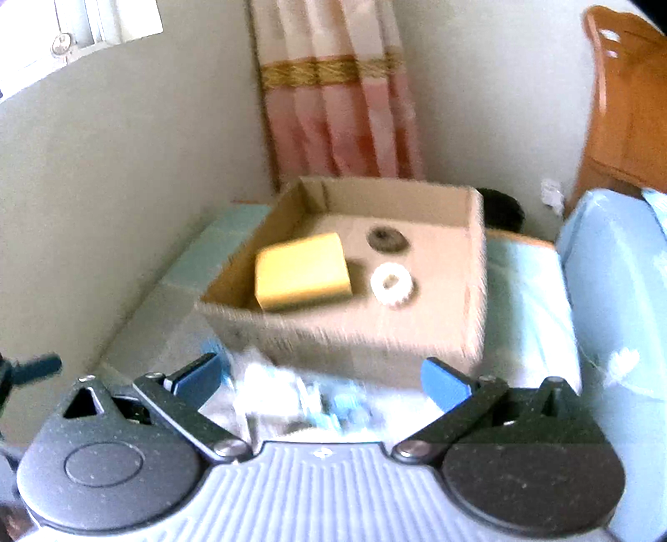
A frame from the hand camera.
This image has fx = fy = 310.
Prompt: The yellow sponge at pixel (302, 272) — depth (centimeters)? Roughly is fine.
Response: about 33 cm

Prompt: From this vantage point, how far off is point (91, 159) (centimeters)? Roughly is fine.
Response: about 30 cm

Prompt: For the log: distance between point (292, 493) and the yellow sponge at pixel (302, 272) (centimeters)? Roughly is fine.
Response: about 29 cm

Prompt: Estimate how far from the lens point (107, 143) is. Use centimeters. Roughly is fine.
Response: about 31 cm

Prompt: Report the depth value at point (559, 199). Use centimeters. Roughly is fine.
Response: about 86 cm

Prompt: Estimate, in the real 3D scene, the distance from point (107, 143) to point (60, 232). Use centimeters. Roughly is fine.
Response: about 14 cm

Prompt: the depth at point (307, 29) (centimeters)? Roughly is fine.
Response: about 49 cm

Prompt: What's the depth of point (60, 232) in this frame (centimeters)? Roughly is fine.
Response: about 28 cm

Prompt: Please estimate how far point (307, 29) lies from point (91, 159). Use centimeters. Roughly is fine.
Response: about 50 cm

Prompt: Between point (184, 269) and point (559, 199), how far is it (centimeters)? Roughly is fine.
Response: about 120 cm

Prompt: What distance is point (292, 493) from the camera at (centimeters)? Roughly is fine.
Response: about 4 cm

